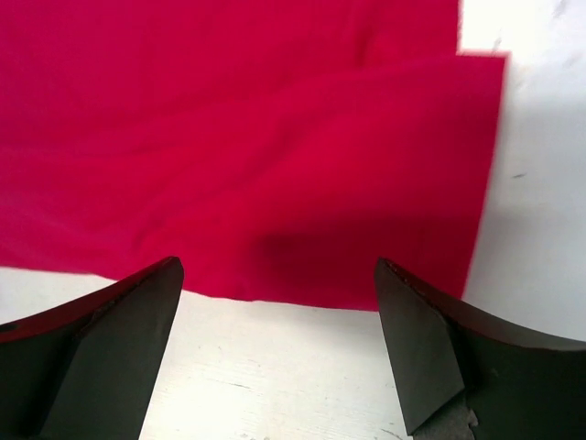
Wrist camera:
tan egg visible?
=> no
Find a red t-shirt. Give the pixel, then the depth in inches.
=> (256,156), 7.9 in
